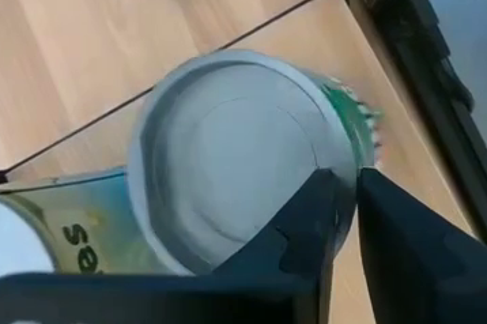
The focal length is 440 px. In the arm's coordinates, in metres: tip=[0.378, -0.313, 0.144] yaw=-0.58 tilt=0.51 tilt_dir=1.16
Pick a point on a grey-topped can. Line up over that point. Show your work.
Grey-topped can: pixel (237, 154)
Where the gripper would land: (345, 182)
Offset right in the picture ~ -0.028 m
Offset up in the picture ~ 0.008 m
Picture right, in the arm's axes = (cos(yaw), sin(yaw)) = (cos(-0.58), sin(-0.58)) = (0.836, -0.548)
Picture up, in the arm's axes = (-sin(yaw), cos(yaw)) = (0.548, 0.836)
Move = offset right * picture right + offset up * picture up = -0.028 * (0.836, -0.548) + 0.008 * (0.548, 0.836) = (-0.019, 0.022) m
Goal = tip + move = (0.378, -0.313) + (-0.019, 0.022) = (0.359, -0.291) m
Distance to move = sqrt((-0.019)**2 + 0.022**2) = 0.029 m
Lined up before moving (within 0.02 m)? 0.029 >= 0.02, so no
